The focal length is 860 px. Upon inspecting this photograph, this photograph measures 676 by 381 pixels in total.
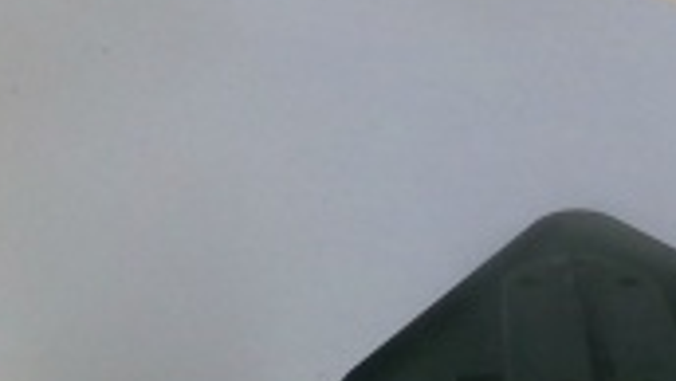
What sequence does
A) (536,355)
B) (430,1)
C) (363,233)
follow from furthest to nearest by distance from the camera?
(430,1) → (363,233) → (536,355)

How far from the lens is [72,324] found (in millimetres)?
218

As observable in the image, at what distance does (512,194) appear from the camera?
0.232 meters

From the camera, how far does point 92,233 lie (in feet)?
0.802

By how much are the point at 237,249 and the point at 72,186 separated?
0.060m

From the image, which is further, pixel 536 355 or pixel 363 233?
pixel 363 233

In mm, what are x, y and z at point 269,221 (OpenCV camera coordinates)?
(-17, 9, 237)

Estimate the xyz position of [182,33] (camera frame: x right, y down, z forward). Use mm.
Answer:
(-53, -55, 326)

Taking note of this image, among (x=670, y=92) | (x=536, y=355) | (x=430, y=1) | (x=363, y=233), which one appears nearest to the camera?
(x=536, y=355)

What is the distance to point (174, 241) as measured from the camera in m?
0.237

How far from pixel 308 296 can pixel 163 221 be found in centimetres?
5.3

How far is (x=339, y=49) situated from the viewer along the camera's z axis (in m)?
0.303

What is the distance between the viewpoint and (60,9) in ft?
1.151

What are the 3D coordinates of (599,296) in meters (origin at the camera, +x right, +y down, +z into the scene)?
(0.030, 0.012, 0.094)

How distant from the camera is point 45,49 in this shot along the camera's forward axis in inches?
12.94

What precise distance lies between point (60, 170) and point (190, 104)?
45 mm

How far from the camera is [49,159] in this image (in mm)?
275

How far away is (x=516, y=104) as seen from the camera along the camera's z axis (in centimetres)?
26.5

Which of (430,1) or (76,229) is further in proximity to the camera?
(430,1)

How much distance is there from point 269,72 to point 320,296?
10.8cm

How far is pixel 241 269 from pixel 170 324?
0.075ft

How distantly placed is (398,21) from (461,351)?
0.228 m
